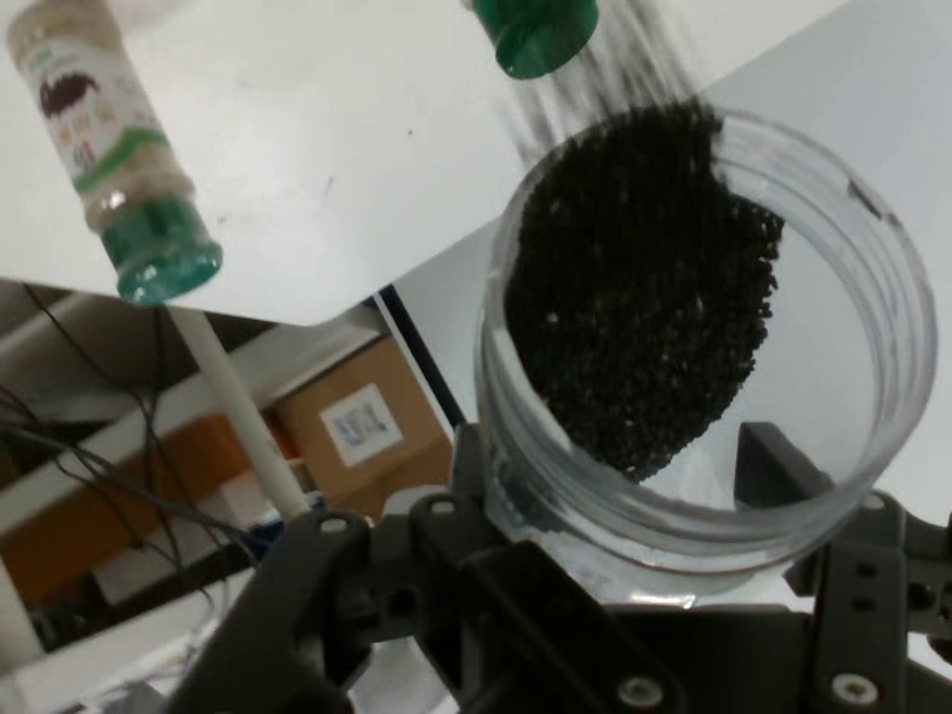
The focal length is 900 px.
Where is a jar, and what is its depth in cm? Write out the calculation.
Pixel: (130, 182)
Opposite edges: (66, 168), (159, 125)
Apparent span = √((159 - 66)² + (168 - 125)²) = 102 px
Real span ≈ 3.5 cm
Distance = focal length × real span / apparent span = 900 × 3.5 / 102 = 30.9 cm
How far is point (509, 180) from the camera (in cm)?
73.1
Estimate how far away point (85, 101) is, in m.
0.308
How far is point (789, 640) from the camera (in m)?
0.110
